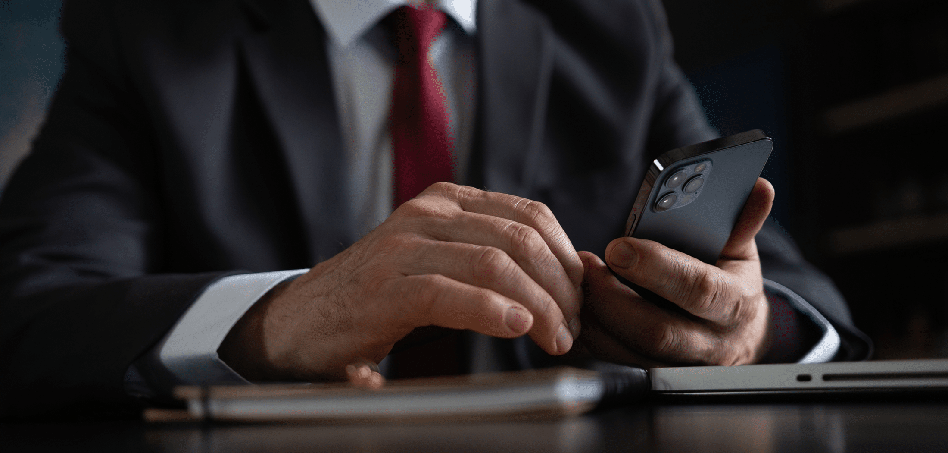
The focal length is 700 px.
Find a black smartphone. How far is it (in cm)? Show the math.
Location: (700, 194)
Edge pixels: (639, 237), (766, 135)
Span in the image = sqrt((766 - 639)^2 + (237 - 135)^2) = 163 px
Actual span ≈ 7.2 cm
Distance = focal length * actual span / span in the image = 700 * 7.2 / 163 = 30.9 cm
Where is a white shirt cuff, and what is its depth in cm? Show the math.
Location: (214, 328)
Edge pixels: (173, 375), (300, 269)
Span in the image = sqrt((300 - 173)^2 + (375 - 269)^2) = 165 px
Actual span ≈ 8.7 cm
Distance = focal length * actual span / span in the image = 700 * 8.7 / 165 = 36.9 cm
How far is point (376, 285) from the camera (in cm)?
32.6
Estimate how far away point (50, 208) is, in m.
0.519
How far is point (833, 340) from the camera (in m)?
0.481
